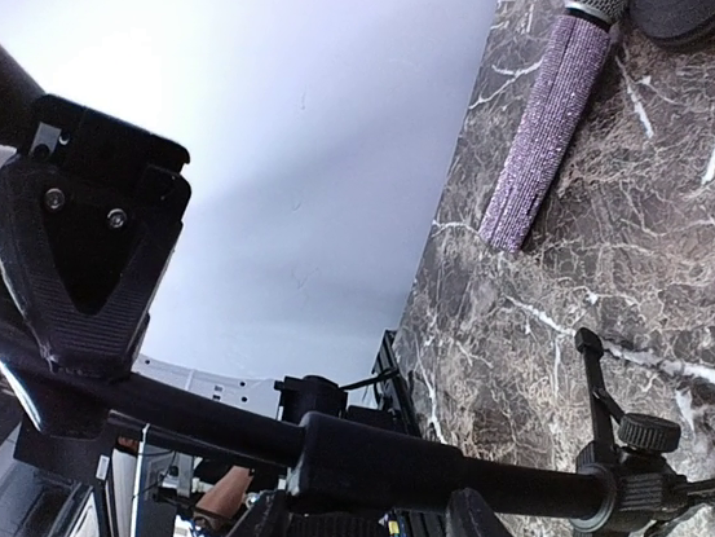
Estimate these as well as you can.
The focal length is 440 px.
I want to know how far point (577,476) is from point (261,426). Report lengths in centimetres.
About 9.2 cm
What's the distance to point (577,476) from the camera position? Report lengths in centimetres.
About 10.9 cm
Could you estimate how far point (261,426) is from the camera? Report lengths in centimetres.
About 9.0 cm
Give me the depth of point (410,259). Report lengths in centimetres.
About 66.4 cm
